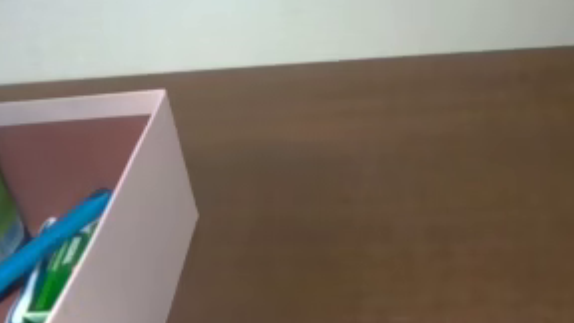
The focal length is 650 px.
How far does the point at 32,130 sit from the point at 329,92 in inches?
10.15

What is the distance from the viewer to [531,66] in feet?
1.850

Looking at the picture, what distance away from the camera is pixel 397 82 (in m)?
0.570

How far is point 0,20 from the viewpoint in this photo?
2.143 feet

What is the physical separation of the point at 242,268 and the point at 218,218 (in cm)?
5.7

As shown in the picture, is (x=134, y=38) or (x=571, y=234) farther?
(x=134, y=38)

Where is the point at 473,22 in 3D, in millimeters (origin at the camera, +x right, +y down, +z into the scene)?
(175, -130, 593)

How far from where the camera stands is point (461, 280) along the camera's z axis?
0.348 metres

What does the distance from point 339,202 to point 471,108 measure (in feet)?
0.519

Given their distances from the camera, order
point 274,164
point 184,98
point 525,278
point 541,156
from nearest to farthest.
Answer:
point 525,278, point 541,156, point 274,164, point 184,98

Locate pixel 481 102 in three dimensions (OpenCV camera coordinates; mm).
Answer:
(160, -48, 520)

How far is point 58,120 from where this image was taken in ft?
1.308

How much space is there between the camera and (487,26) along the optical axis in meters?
0.594

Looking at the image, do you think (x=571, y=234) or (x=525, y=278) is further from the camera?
(x=571, y=234)

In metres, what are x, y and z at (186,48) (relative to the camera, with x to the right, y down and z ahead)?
(-0.097, -0.111, 0.644)

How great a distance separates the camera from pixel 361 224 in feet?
1.320

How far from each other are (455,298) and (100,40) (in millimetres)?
457

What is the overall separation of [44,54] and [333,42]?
0.956 feet

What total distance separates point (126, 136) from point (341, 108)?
0.668 ft

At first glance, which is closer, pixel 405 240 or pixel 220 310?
pixel 220 310

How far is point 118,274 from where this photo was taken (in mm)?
294

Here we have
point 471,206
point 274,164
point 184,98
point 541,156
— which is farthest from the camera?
point 184,98

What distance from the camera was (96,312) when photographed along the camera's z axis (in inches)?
10.52
